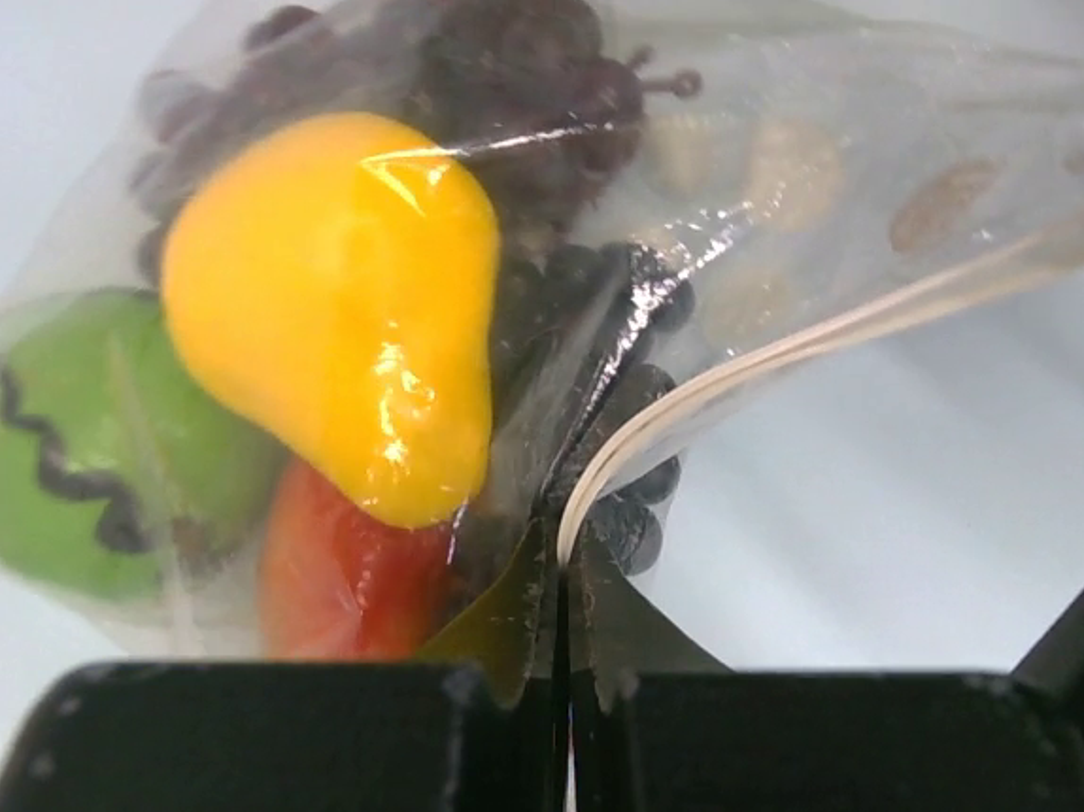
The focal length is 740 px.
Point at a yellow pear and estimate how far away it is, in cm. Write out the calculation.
Location: (340, 301)
Edges: (269, 430), (464, 171)
Size in pixels = √((464 - 269)² + (430 - 171)²) = 324 px
Actual size ≈ 7.4 cm
Depth = focal length × actual size / size in pixels = 740 × 7.4 / 324 = 16.9 cm
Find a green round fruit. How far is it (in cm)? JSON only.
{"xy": [67, 444], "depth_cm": 19.7}
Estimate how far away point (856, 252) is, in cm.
23.1
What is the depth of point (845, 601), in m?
0.220
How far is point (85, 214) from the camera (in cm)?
24.1
